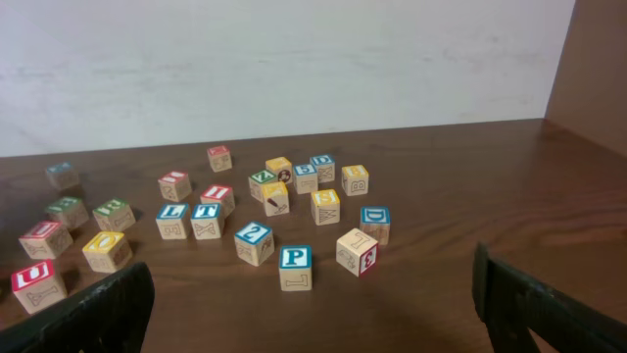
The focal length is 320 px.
Input: Which side edge of the image, left or right, would the red-faced cube at (46, 239) reach first if pushed sideways along the shortest route out?
Output: Left.
Input: If the aim is to nudge the pale wooden cube at (253, 238) so it ends up further from the red-faced cube at (46, 239), should the gripper contact the pale wooden cube at (253, 238) on its right or left side from the camera's perspective?
Output: Left.
